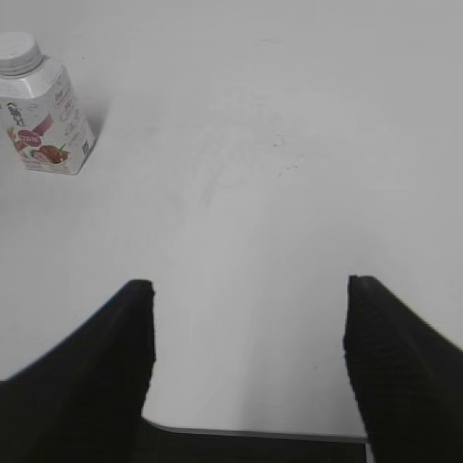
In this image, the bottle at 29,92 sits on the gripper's left.
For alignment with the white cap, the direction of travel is left.
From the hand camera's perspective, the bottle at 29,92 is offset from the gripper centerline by three millimetres up.
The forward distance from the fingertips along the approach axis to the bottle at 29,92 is three hundred millimetres.
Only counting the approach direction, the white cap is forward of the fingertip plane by two hundred ninety-eight millimetres.
